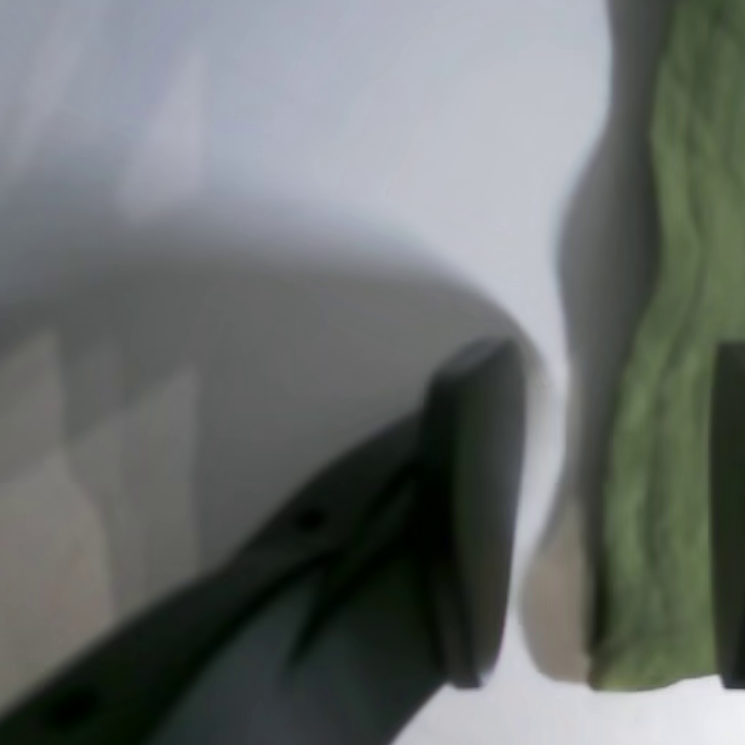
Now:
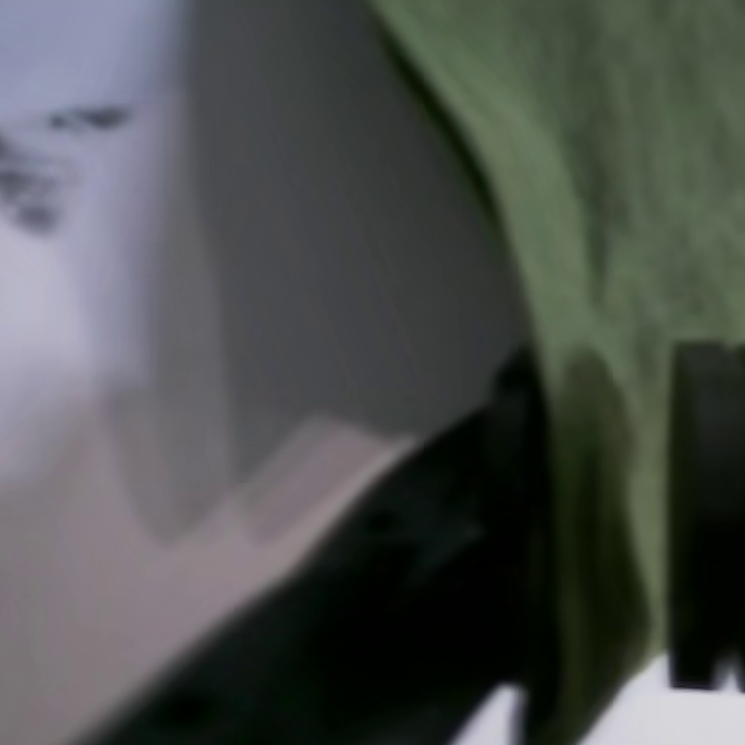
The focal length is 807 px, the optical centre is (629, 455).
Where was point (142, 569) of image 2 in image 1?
out of view
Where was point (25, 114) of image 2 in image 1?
out of view
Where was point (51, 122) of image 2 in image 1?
out of view
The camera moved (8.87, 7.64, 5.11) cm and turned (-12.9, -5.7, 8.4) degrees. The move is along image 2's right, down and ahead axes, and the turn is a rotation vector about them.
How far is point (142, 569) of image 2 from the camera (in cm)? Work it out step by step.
In image 1: out of view, so can't triangulate
Depth ≈ 9.1 cm
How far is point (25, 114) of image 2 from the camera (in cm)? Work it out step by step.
In image 1: out of view, so can't triangulate
Depth ≈ 8.4 cm
